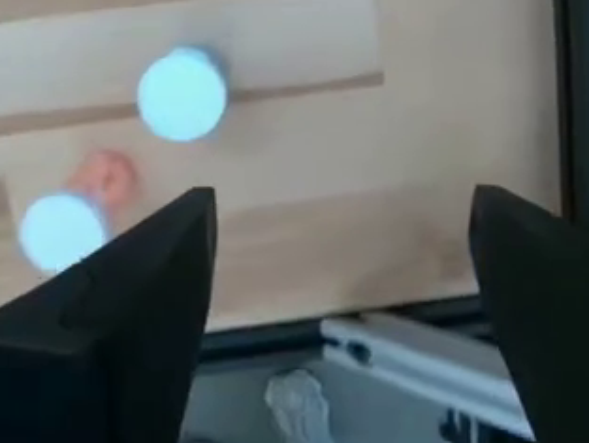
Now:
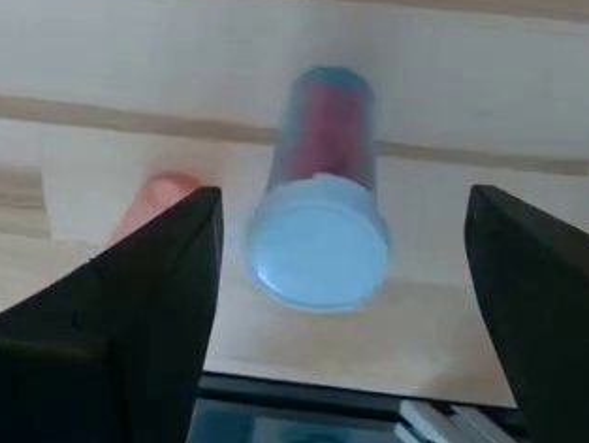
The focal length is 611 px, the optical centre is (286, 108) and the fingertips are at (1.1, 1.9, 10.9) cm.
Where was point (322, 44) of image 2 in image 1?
[179, 31]
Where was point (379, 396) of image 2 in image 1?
[301, 324]
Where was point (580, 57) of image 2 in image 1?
[345, 4]
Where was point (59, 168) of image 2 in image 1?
[16, 170]
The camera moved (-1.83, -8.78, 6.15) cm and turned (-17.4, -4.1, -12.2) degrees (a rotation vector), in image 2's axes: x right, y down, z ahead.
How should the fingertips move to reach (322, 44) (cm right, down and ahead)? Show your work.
Match in image 1: (179, 31)
Lens distortion: small
Without the rotation = (179, 31) rotated by (17.4, 4.1, 12.2) degrees = (257, -187)
Shift in y = -187 - 44 = -231 px
Pixels from centre = -187 - 108 = -295 px
Depth = (focal length * move down - pixels from centre * move ahead) / shift = (611 * (-8.78) - (-295) * 6.15) / (-231) = (-5364.58 - (-1814.25)) / (-231) = -3550.33 / (-231) = 15.4 cm
Right of the camera = (x - centre x) * depth / focal length = (322 - 286) * 15.4 / 611 = 0.9 cm
Down from the camera = (y - centre y) * depth / focal length = (44 - 108) * 15.4 / 611 = -1.6 cm
From the fingertips = (right, down, depth) - fingertips = (0.9, -1.6, 15.4) - (1.1, 1.9, 10.9) = (-0.2, -3.5, 4.5) cm
Between the fingers? no
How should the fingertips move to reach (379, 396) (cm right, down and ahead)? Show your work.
Match in image 1: (301, 324)
Lens distortion: small
Without the rotation = (301, 324) rotated by (17.4, 4.1, 12.2) degrees = (318, 134)
Shift in y = 134 - 396 = -262 px
Pixels from centre = 134 - 108 = 26 px
Depth = (focal length * move down - pixels from centre * move ahead) / shift = (611 * (-8.78) - 26 * 6.15) / (-262) = (-5364.58 - 159.9) / (-262) = -5524.48 / (-262) = 21.1 cm
Right of the camera = (x - centre x) * depth / focal length = (379 - 286) * 21.1 / 611 = 3.2 cm
Down from the camera = (y - centre y) * depth / focal length = (396 - 108) * 21.1 / 611 = 9.9 cm
From the fingertips = (right, down, depth) - fingertips = (3.2, 9.9, 21.1) - (1.1, 1.9, 10.9) = (2.1, 8.0, 10.2) cm
Between the fingers? no
